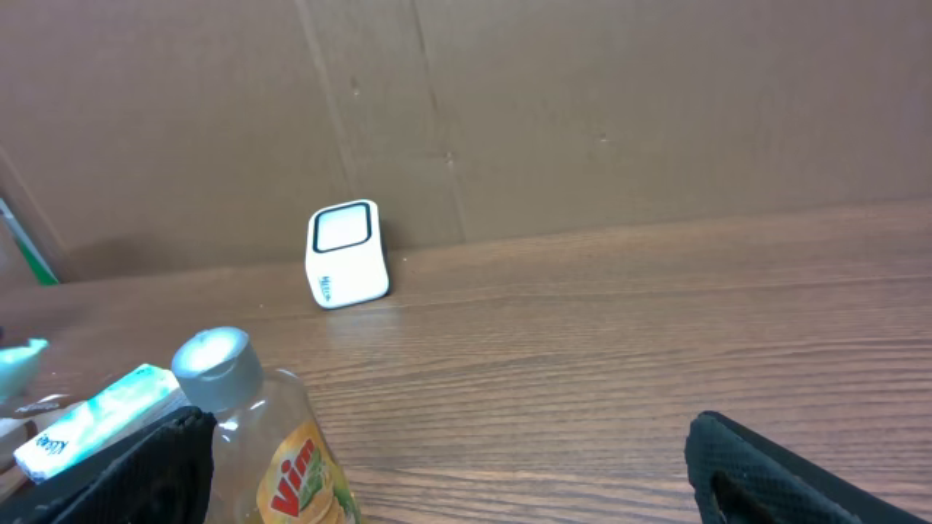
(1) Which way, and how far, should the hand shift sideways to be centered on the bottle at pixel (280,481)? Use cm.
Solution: 8.1cm left.
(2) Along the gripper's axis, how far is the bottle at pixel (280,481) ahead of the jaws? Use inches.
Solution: 3.0in.
